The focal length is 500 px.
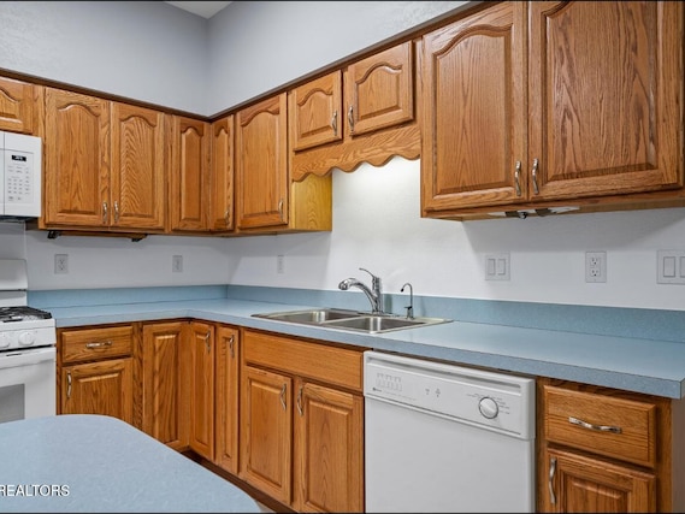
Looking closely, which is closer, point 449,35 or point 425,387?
point 425,387

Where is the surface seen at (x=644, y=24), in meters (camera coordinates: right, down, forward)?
(0.70, -0.54, 1.17)

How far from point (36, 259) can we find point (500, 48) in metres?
2.13

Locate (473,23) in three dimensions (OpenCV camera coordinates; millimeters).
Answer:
(391, -695, 1494)

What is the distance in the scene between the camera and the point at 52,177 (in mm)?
2119

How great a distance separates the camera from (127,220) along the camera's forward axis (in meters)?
2.35

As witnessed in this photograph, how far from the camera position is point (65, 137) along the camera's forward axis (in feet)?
7.10

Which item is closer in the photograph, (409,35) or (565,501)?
(565,501)

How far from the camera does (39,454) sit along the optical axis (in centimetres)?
53

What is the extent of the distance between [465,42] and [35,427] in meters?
1.45

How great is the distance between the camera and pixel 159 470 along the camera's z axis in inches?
20.1

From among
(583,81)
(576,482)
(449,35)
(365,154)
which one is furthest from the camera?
(365,154)

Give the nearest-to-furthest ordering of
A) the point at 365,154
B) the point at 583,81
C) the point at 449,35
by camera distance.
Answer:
the point at 583,81
the point at 449,35
the point at 365,154

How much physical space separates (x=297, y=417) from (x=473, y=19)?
1.40 metres

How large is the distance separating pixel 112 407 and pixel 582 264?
6.10ft

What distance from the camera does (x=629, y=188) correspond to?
3.96 ft

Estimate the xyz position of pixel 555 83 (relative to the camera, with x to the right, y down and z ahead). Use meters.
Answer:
(0.56, -0.46, 1.32)

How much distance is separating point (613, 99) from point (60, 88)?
2104 millimetres

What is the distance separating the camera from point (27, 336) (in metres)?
1.72

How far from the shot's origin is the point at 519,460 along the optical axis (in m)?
1.13

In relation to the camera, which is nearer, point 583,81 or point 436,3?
point 583,81

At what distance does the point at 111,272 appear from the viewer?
2.55m

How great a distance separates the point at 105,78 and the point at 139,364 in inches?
49.4
